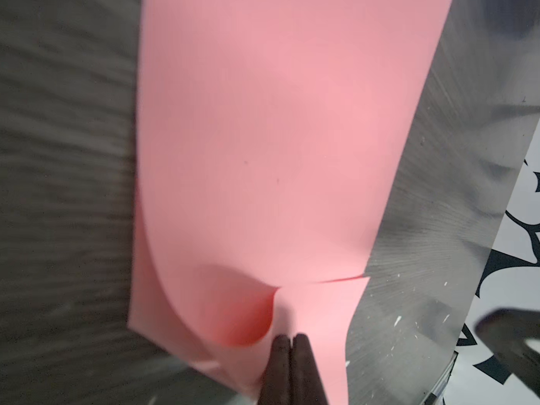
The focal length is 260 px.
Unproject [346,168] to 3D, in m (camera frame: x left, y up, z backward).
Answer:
(-0.027, 0.011, -0.090)

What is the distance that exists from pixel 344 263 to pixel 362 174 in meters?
0.037

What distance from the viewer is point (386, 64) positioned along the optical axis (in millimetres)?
88

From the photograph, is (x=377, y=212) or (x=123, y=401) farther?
(x=377, y=212)

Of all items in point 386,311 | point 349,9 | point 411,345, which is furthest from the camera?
point 411,345

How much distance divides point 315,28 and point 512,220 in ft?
2.463

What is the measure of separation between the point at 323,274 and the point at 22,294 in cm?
8.4

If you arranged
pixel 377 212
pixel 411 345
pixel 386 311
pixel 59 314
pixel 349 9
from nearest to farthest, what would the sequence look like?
pixel 59 314
pixel 349 9
pixel 377 212
pixel 386 311
pixel 411 345

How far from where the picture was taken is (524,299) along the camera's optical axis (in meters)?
0.533

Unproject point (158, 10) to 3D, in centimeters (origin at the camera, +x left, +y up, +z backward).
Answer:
(1.9, 3.0, -4.6)

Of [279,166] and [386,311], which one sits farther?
[386,311]

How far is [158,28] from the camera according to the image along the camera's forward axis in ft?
0.152

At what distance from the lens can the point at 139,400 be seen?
0.211ft

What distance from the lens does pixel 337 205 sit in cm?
9.3

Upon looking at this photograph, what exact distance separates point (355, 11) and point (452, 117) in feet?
0.391

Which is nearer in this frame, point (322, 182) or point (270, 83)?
point (270, 83)

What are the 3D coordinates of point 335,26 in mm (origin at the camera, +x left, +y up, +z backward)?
(-18, 44, -69)

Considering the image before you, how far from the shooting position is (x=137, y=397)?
64 millimetres

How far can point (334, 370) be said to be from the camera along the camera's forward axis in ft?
0.445

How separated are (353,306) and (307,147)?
0.291 feet

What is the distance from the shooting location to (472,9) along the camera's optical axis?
0.128 m

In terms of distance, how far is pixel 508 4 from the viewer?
168 mm

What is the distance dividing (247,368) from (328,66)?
3.62 inches
